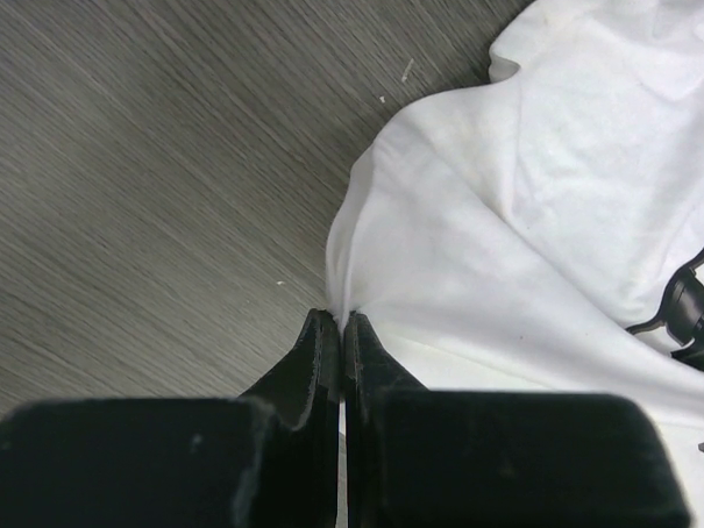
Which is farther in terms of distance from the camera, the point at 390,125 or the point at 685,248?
the point at 685,248

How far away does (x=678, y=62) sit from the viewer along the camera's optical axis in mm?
229

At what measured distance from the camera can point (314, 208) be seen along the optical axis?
0.22 metres

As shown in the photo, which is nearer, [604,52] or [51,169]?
[51,169]

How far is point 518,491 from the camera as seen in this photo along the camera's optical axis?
0.03 m

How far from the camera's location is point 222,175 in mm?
209

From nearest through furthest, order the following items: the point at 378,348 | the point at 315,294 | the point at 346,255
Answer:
the point at 378,348 → the point at 346,255 → the point at 315,294

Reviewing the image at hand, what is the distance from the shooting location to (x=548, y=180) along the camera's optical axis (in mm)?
238

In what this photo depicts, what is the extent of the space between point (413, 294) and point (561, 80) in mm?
129

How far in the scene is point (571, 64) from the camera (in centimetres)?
22.3

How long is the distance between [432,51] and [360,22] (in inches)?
1.45

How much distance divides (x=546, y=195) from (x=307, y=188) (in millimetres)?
125

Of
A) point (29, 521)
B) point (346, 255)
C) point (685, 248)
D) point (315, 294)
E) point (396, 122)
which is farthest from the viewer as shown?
point (685, 248)

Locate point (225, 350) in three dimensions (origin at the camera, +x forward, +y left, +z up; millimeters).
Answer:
(235, 66, -45)

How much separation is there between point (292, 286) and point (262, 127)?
0.258 feet

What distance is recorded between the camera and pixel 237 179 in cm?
21.1

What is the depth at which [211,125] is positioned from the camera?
0.20 m

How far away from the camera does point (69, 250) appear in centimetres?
20.3

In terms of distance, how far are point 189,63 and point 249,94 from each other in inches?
1.08

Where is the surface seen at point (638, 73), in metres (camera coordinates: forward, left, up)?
(0.229, -0.144, 0.096)

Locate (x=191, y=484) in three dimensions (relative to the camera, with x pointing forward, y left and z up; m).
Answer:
(0.030, 0.011, -0.015)

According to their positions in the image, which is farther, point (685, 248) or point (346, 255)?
point (685, 248)

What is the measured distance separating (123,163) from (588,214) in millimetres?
235
